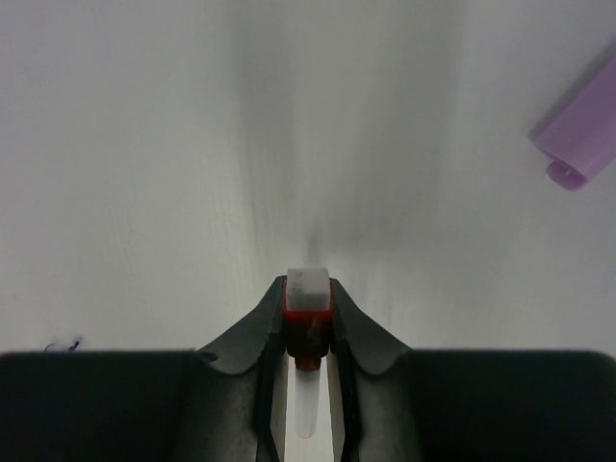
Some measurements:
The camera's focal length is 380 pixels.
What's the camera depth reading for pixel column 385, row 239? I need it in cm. 15.9
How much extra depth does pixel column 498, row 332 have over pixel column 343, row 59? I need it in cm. 3.3
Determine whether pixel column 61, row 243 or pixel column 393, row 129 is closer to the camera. pixel column 393, row 129
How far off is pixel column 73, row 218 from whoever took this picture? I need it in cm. 18.0
